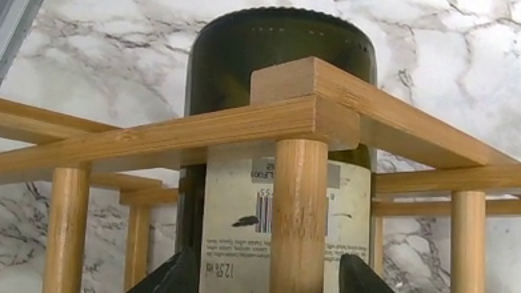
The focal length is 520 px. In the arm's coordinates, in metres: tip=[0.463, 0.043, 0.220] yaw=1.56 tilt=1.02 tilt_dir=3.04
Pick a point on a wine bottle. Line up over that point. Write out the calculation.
Wine bottle: pixel (225, 193)
Going straight down, the gripper lands at: (267, 265)
Error right in the image ≈ -0.012 m
Error up in the image ≈ 0.022 m
Image right, in the arm's axes = (cos(yaw), sin(yaw)) = (cos(1.56), sin(1.56)) = (0.011, 1.000)
Image up, in the arm's axes = (-sin(yaw), cos(yaw)) = (-1.000, 0.011)
Move = error right × image right + error up × image up = -0.012 × (0.011, 1.000) + 0.022 × (-1.000, 0.011) = (-0.022, -0.012) m
Goal = tip + move = (0.463, 0.043) + (-0.022, -0.012) = (0.441, 0.031) m
Length of the move = √((-0.022)² + (-0.012)²) = 0.025 m
Lined up before the move (within 0.02 m)? 0.025 ≥ 0.02, so no
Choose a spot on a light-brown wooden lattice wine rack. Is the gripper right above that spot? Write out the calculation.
Light-brown wooden lattice wine rack: pixel (308, 109)
Going straight down, the gripper lands at: (267, 265)
Error right in the image ≈ 0.008 m
Error up in the image ≈ 0.037 m
Image right, in the arm's axes = (cos(yaw), sin(yaw)) = (cos(1.56), sin(1.56)) = (0.011, 1.000)
Image up, in the arm's axes = (-sin(yaw), cos(yaw)) = (-1.000, 0.011)
Move = error right × image right + error up × image up = 0.008 × (0.011, 1.000) + 0.037 × (-1.000, 0.011) = (-0.037, 0.008) m
Goal = tip + move = (0.463, 0.043) + (-0.037, 0.008) = (0.426, 0.051) m
Length of the move = √((-0.037)² + 0.008²) = 0.038 m
Lined up (within 0.02 m)? 0.038 ≥ 0.02, so no
